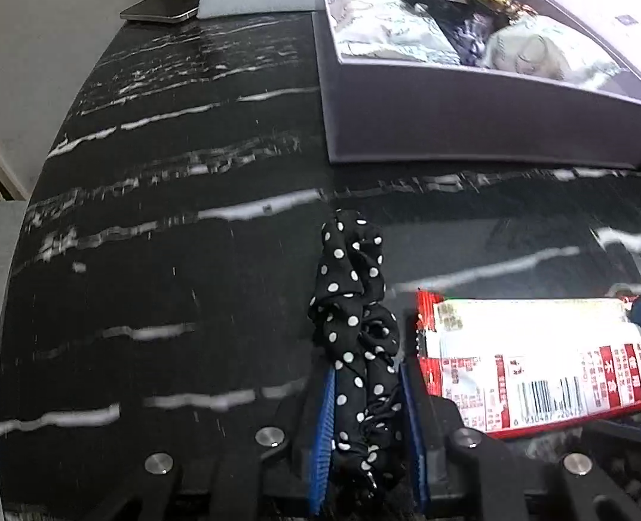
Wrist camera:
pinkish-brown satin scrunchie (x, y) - not visible
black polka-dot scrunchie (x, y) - column 350, row 312
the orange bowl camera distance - can't see any orange bowl
